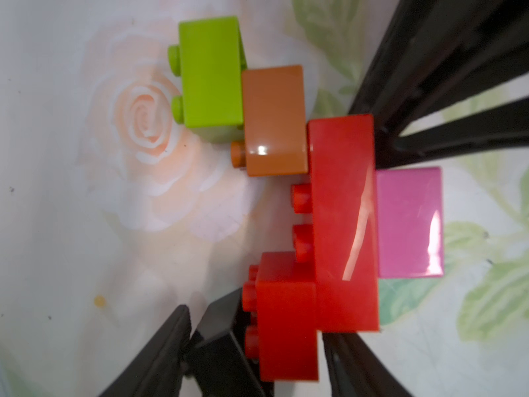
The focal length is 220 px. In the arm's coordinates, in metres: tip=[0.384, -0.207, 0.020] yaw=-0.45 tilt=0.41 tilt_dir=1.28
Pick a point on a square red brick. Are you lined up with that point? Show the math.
Square red brick: pixel (285, 316)
Going straight down, the gripper lands at: (258, 318)
Offset right in the picture: about 0.010 m
Offset up in the picture: about 0.014 m
Picture right, in the arm's axes = (cos(yaw), sin(yaw)) = (cos(-0.45), sin(-0.45)) = (0.900, -0.435)
Picture up, in the arm's axes = (-sin(yaw), cos(yaw)) = (0.435, 0.900)
Move = offset right * picture right + offset up * picture up = 0.010 * (0.900, -0.435) + 0.014 * (0.435, 0.900) = (0.015, 0.008) m
Target = tip + move = (0.384, -0.207) + (0.015, 0.008) = (0.399, -0.199) m
Length of the move = sqrt(0.015^2 + 0.008^2) = 0.017 m
Lined up (within 0.02 m)? 0.017 < 0.02, so yes
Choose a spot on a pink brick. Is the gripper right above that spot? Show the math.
Pink brick: pixel (409, 221)
Going straight down, the gripper lands at: (258, 318)
Offset right in the picture: about 0.049 m
Offset up in the picture: about 0.043 m
Picture right, in the arm's axes = (cos(yaw), sin(yaw)) = (cos(-0.45), sin(-0.45)) = (0.900, -0.435)
Picture up, in the arm's axes = (-sin(yaw), cos(yaw)) = (0.435, 0.900)
Move = offset right * picture right + offset up * picture up = 0.049 * (0.900, -0.435) + 0.043 * (0.435, 0.900) = (0.063, 0.017) m
Target = tip + move = (0.384, -0.207) + (0.063, 0.017) = (0.447, -0.190) m
Length of the move = sqrt(0.063^2 + 0.017^2) = 0.065 m
Lined up (within 0.02 m)? 0.065 >= 0.02, so no
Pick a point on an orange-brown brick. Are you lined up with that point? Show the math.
Orange-brown brick: pixel (273, 119)
Going straight down, the gripper lands at: (258, 318)
Offset right in the picture: about 0.006 m
Offset up in the picture: about 0.074 m
Picture right, in the arm's axes = (cos(yaw), sin(yaw)) = (cos(-0.45), sin(-0.45)) = (0.900, -0.435)
Picture up, in the arm's axes = (-sin(yaw), cos(yaw)) = (0.435, 0.900)
Move = offset right * picture right + offset up * picture up = 0.006 * (0.900, -0.435) + 0.074 * (0.435, 0.900) = (0.038, 0.064) m
Target = tip + move = (0.384, -0.207) + (0.038, 0.064) = (0.422, -0.143) m
Length of the move = sqrt(0.038^2 + 0.064^2) = 0.074 m
Lined up (within 0.02 m)? 0.074 >= 0.02, so no
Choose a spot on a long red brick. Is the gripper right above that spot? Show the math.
Long red brick: pixel (344, 223)
Going straight down, the gripper lands at: (258, 318)
Offset right in the picture: about 0.029 m
Offset up in the picture: about 0.042 m
Picture right, in the arm's axes = (cos(yaw), sin(yaw)) = (cos(-0.45), sin(-0.45)) = (0.900, -0.435)
Picture up, in the arm's axes = (-sin(yaw), cos(yaw)) = (0.435, 0.900)
Move = offset right * picture right + offset up * picture up = 0.029 * (0.900, -0.435) + 0.042 * (0.435, 0.900) = (0.044, 0.025) m
Target = tip + move = (0.384, -0.207) + (0.044, 0.025) = (0.428, -0.182) m
Length of the move = sqrt(0.044^2 + 0.025^2) = 0.051 m
Lined up (within 0.02 m)? 0.051 >= 0.02, so no
